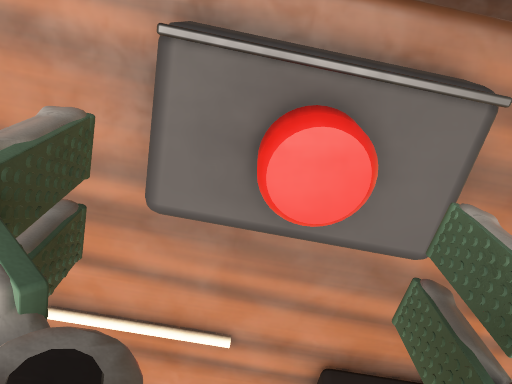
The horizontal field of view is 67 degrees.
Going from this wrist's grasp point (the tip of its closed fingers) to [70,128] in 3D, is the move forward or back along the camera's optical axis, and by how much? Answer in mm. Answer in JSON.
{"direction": "back", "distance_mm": 30}

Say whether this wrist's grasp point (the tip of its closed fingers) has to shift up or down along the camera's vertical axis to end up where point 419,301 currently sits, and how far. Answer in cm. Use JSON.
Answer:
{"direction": "down", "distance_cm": 2.4}

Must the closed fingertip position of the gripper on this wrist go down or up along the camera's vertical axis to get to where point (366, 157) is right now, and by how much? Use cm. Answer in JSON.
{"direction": "up", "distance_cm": 3.0}

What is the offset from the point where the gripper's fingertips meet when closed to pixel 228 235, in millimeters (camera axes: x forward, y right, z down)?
(184, -24, 23)

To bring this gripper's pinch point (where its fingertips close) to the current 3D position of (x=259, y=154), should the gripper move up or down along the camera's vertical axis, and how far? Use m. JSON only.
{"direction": "up", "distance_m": 0.033}

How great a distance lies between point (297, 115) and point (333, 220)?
0.202 feet

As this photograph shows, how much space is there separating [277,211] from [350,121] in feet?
0.21

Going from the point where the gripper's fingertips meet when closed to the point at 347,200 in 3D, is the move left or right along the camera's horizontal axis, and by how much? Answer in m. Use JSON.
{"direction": "right", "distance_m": 0.048}

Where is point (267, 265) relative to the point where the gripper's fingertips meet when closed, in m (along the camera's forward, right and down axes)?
(0.196, 0.008, 0.049)

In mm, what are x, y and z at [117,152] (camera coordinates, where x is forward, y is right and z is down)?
(285, -102, -29)

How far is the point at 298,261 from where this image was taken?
32.2cm

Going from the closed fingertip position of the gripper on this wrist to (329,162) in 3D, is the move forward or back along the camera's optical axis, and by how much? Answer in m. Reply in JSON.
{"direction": "forward", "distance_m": 0.072}

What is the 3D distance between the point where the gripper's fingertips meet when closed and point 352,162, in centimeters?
9.2

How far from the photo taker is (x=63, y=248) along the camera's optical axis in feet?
0.37

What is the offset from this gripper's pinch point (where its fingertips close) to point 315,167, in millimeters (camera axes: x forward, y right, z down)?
(74, 29, -25)

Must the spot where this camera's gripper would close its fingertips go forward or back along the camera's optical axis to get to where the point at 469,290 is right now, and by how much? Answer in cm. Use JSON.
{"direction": "back", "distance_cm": 2.1}

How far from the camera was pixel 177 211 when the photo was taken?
24.9cm

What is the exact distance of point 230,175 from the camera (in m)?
0.24

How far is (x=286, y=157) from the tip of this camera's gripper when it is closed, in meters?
0.08

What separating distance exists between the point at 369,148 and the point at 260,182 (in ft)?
0.20
